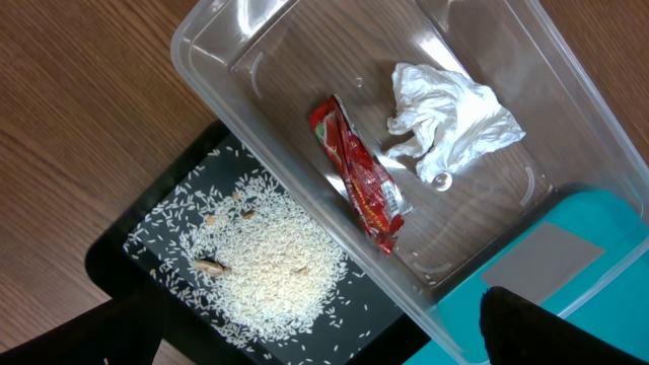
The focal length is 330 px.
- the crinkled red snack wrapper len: 133 millimetres
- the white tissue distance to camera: 247 millimetres
